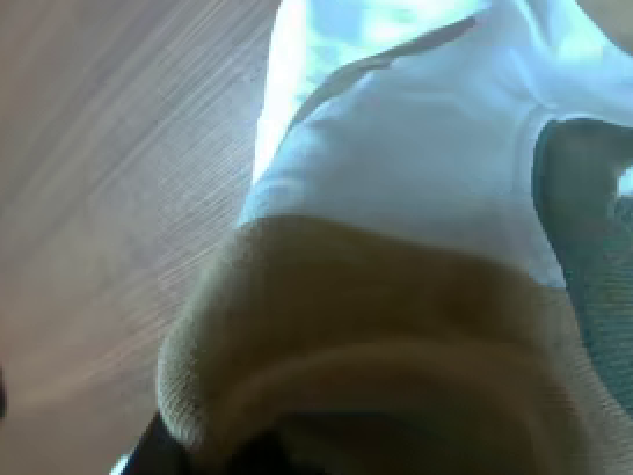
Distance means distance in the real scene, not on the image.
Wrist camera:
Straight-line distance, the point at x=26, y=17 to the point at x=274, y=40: 22 cm.
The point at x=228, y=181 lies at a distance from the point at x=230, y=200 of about 1 cm.
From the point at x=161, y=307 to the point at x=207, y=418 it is 35 cm.
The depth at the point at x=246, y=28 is 34 cm.
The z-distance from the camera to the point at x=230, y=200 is 37 cm.
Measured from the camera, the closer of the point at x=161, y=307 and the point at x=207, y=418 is the point at x=207, y=418.
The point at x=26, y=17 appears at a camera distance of 45 cm.
